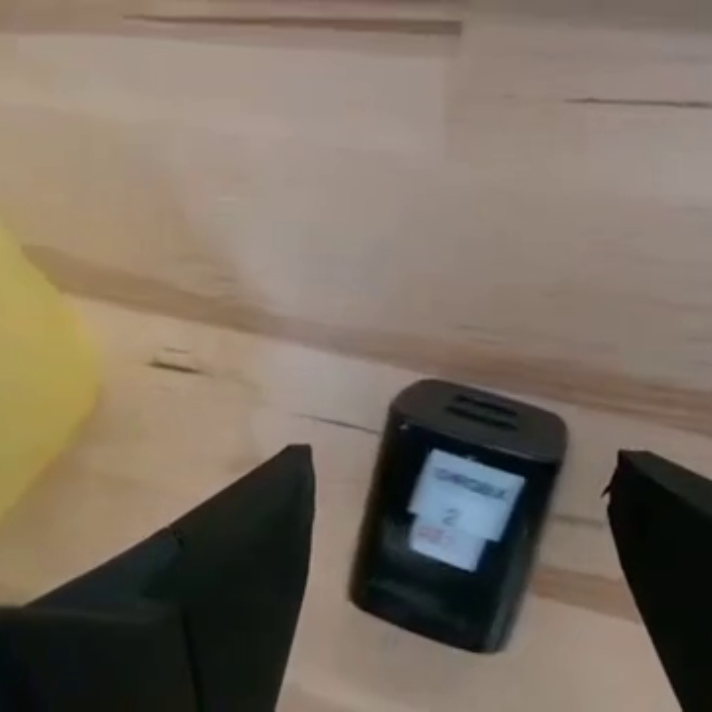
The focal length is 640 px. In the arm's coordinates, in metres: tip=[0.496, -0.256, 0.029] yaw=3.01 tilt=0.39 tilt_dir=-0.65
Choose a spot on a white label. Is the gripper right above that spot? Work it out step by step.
White label: at (461, 509)
Going straight down, the gripper lands at: (469, 469)
Offset right in the picture ~ 0.001 m
Offset up in the picture ~ -0.004 m
Picture right, in the arm's axes = (cos(yaw), sin(yaw)) = (cos(3.01), sin(3.01)) = (-0.991, 0.131)
Picture up, in the arm's axes = (-sin(yaw), cos(yaw)) = (-0.131, -0.991)
Move = offset right * picture right + offset up * picture up = 0.001 * (-0.991, 0.131) + (-0.004) * (-0.131, -0.991) = (0.000, 0.004) m
Goal = tip + move = (0.496, -0.256) + (0.000, 0.004) = (0.496, -0.252) m
Length of the move = sqrt(0.000**2 + 0.004**2) = 0.004 m
Lined up (within 0.02 m)? 0.004 < 0.02, so yes
